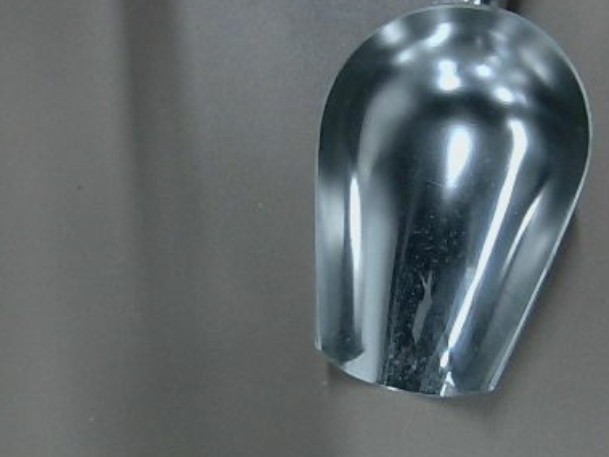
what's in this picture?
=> A shiny metal scoop lying on a plain grey-brown surface, with its handle mostly out of frame at the top.
How far is the metal scoop at (452, 208) from me, looking through this camera? Round it.
=> It's about 28 cm away.
distance from camera to the spot at pixel (251, 164)? Round it.
=> It's 31 cm away.
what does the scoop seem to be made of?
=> shiny silvery metal
How far away does the spot at pixel (320, 13) sit from the point where this was shot? Round it.
=> The camera is 31 cm from the spot at pixel (320, 13).
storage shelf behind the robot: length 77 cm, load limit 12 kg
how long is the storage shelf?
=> The storage shelf is 77 cm long.
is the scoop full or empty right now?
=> The scoop looks empty.
